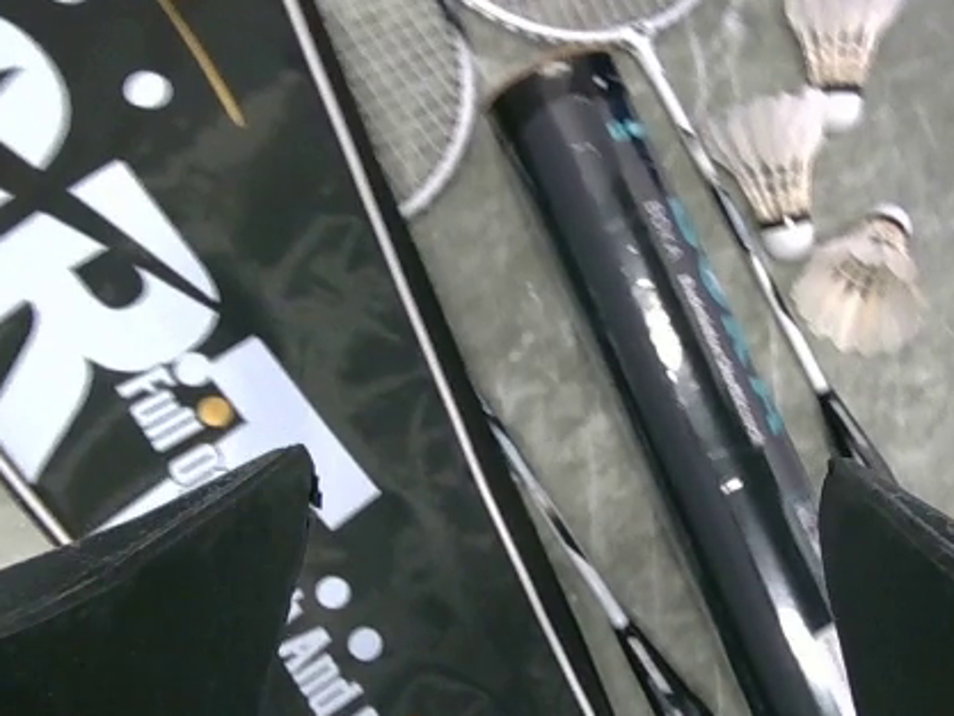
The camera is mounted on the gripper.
Question: After a horizontal flip of this photo, the gripper would be on which side of the white feather shuttlecock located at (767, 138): right or left?
Answer: right

Question: Which side should I shove the long black tube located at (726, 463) from, right or left, so it slides out of the frame across the more distant side edge?
Answer: right

Question: Holding the gripper still, which way must the long black tube be shifted, left or right as the camera sees it, to end up at the gripper?
Answer: left

Question: Which side edge of the image, left or right, would the white feather shuttlecock reach first if pushed sideways along the shortest route out?
Answer: right

